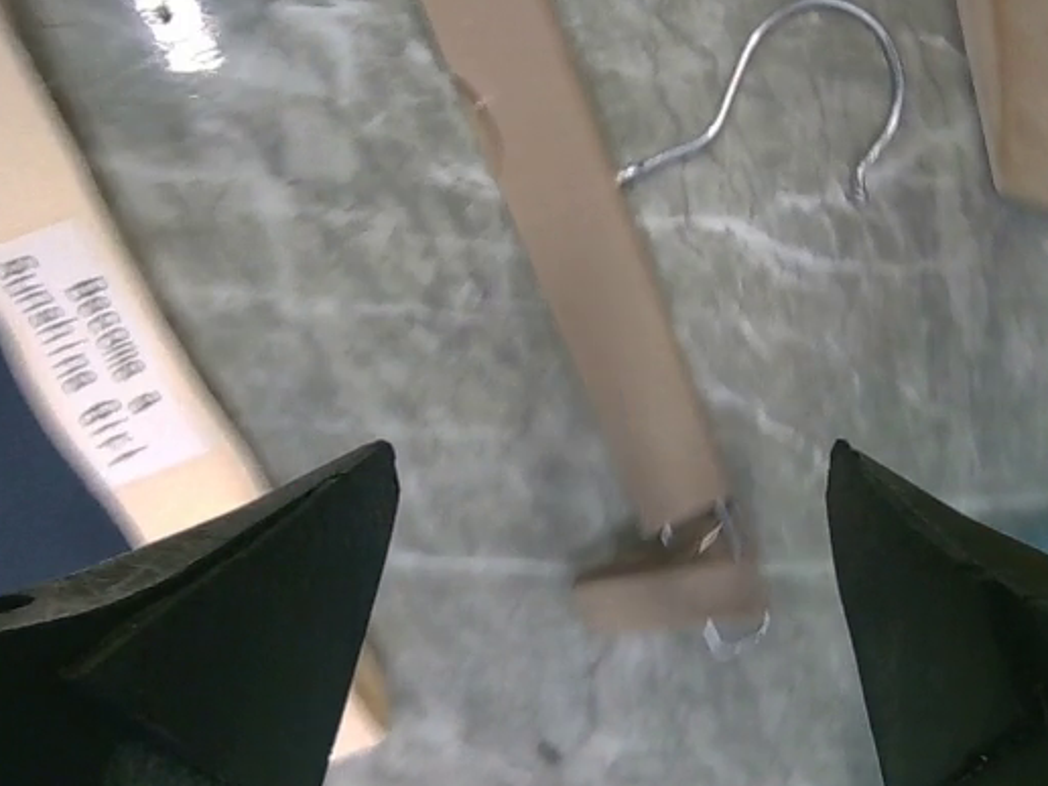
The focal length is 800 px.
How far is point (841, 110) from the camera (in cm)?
20.7
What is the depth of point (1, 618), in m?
0.07
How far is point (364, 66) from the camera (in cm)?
18.7
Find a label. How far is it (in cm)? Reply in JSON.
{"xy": [47, 289], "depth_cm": 18.7}
